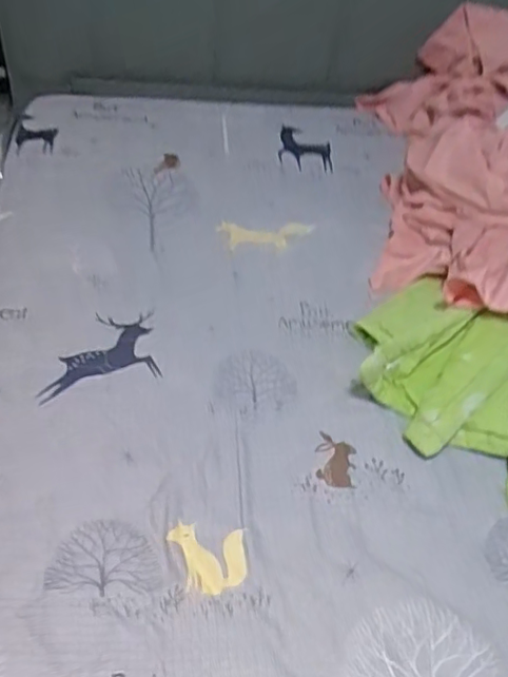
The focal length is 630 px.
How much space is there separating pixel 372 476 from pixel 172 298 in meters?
0.47

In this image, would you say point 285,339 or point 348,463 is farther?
point 285,339

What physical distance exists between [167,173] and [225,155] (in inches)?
5.09

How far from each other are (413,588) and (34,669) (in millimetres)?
495

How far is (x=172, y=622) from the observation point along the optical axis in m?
0.73

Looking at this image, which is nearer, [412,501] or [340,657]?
[340,657]

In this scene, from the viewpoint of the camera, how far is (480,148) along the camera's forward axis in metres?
1.24

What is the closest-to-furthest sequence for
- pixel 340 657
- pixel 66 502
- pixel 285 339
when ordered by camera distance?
pixel 340 657
pixel 66 502
pixel 285 339

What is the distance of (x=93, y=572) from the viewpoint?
2.521ft

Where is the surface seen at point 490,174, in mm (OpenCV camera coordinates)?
(421, -279, 1232)

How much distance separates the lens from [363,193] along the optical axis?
1.37 m

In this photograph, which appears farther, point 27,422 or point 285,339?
point 285,339

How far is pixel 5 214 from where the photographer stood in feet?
4.11

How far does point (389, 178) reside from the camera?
1.35 m

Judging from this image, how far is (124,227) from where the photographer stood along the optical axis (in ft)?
4.03

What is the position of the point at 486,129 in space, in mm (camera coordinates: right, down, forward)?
(429, -373, 1295)

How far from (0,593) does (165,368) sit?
43.2 centimetres

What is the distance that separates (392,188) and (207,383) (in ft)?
1.98

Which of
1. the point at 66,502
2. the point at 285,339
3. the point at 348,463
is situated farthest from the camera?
the point at 285,339

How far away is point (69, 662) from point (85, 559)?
134 mm

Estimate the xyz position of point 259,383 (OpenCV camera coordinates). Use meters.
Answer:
(0.007, 0.078, 1.027)

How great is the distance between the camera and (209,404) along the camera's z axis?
0.99 meters

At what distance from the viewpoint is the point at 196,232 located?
129.5 centimetres
